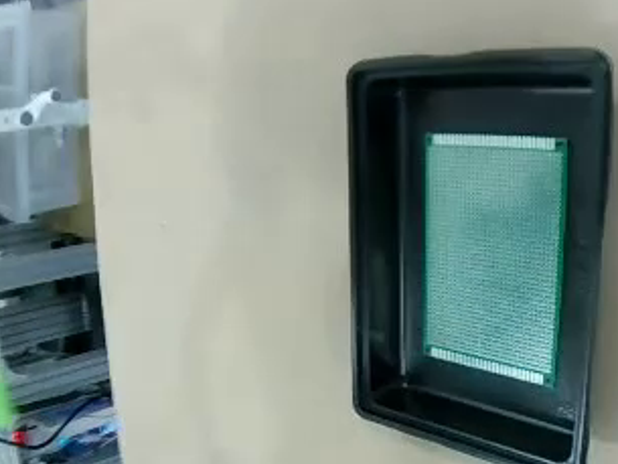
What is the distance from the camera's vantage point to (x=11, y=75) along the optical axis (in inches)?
63.89

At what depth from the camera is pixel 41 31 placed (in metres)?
1.605

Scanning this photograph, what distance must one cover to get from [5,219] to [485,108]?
5.494 feet

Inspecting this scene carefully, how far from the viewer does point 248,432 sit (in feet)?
1.709

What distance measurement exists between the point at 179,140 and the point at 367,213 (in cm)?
21.1

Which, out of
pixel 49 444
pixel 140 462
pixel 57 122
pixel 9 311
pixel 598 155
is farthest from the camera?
pixel 9 311

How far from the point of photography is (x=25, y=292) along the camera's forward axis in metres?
2.097

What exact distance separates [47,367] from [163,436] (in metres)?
1.154

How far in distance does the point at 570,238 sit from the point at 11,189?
161.7 centimetres

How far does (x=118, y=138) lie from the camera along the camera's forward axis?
0.595 metres

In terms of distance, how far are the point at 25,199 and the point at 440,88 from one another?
149.8 cm

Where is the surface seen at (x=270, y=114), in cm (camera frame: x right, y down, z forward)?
(-2.5, -7.5, 45.7)

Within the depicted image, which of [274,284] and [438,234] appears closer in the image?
[438,234]

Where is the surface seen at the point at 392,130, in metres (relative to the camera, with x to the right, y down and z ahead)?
(0.043, -0.054, 0.378)

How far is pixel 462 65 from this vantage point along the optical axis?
317 mm

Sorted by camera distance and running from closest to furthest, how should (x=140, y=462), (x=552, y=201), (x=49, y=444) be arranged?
(x=552, y=201)
(x=140, y=462)
(x=49, y=444)

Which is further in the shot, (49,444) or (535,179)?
(49,444)

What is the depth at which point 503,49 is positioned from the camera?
30.4 cm

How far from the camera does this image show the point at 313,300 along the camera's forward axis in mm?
450

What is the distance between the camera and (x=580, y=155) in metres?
0.309

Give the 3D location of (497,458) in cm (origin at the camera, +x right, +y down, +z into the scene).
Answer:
(9.0, 10.7, 32.4)

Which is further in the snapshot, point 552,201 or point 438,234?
point 438,234

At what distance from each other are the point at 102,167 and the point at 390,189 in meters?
0.330
